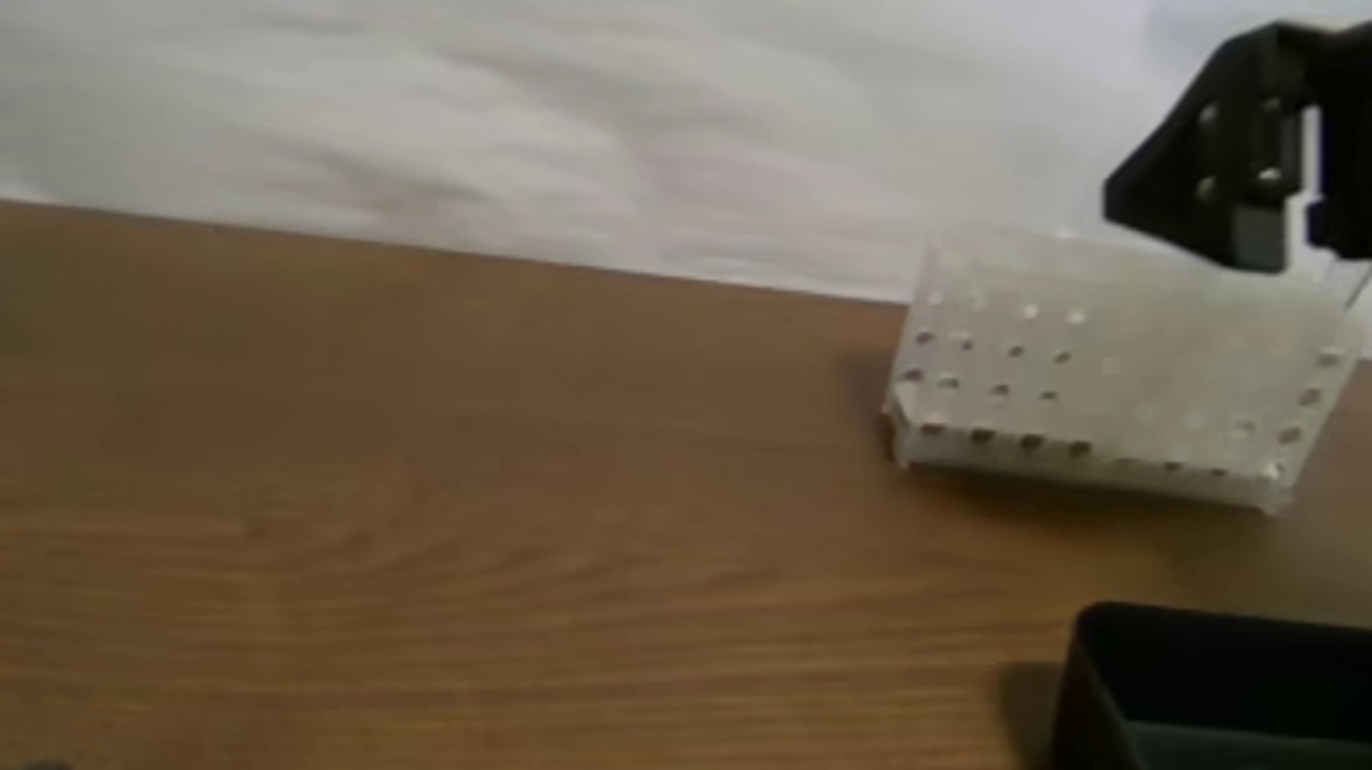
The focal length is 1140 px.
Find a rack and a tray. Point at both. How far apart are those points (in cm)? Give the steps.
Rack: pixel (1125, 372), depth: about 47.6 cm
Tray: pixel (1296, 645), depth: about 35.9 cm
Offset across the image: about 9.2 cm
Depth offset = 47.6 - 35.9 = 11.7 cm
Total distance = sqrt(offset across the image^2 + depth offset^2) = sqrt(9.2^2 + 11.7^2) = 14.9 cm
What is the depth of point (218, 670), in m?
0.340
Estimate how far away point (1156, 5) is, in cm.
57.5
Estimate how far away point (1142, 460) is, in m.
0.495
